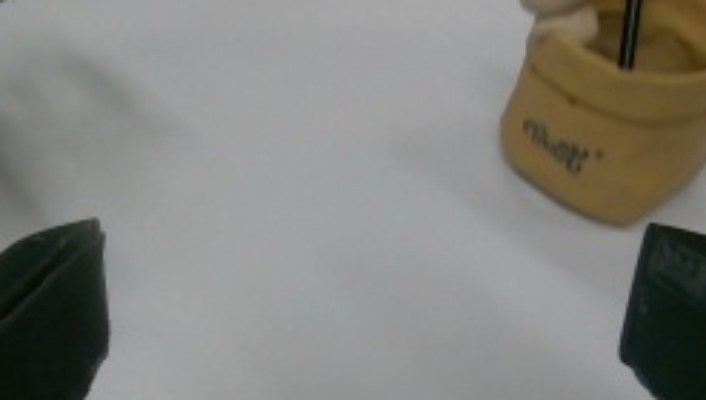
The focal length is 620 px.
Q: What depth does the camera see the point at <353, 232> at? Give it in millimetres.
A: 283 mm
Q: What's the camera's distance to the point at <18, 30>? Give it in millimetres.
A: 453 mm
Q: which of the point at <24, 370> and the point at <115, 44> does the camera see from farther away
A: the point at <115, 44>
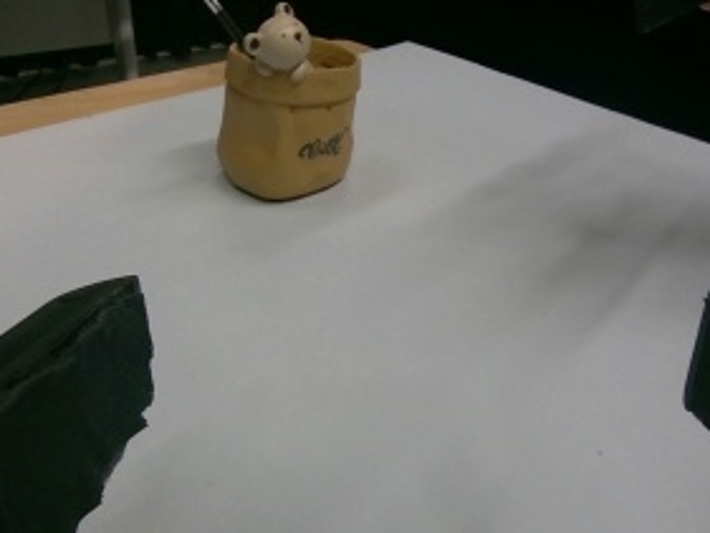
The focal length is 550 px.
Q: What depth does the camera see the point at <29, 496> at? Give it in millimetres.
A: 63 mm
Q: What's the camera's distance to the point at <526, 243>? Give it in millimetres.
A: 330 mm
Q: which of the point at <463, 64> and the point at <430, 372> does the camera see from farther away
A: the point at <463, 64>
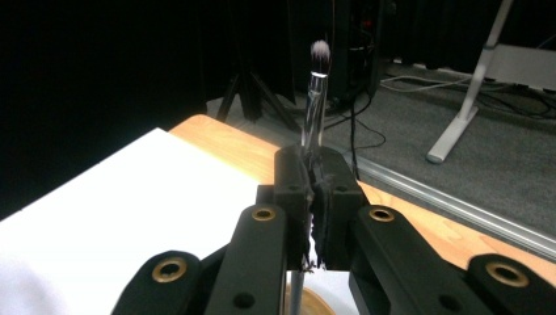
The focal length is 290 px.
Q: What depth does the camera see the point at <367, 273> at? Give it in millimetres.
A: 69 mm
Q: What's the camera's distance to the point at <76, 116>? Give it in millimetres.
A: 941 mm
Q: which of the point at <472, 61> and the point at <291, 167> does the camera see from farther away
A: the point at <472, 61>
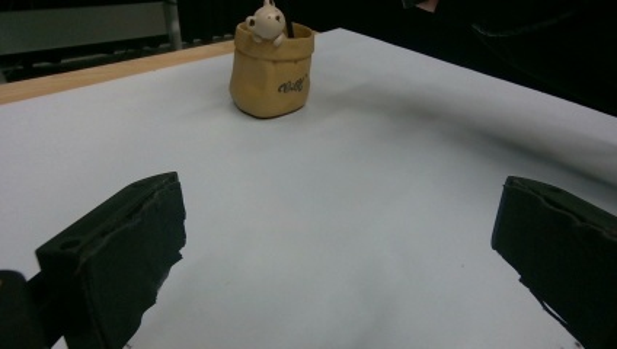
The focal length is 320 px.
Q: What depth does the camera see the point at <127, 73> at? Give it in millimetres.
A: 415 mm
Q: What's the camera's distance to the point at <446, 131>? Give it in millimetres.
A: 349 mm
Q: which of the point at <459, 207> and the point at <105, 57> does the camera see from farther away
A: the point at <105, 57>
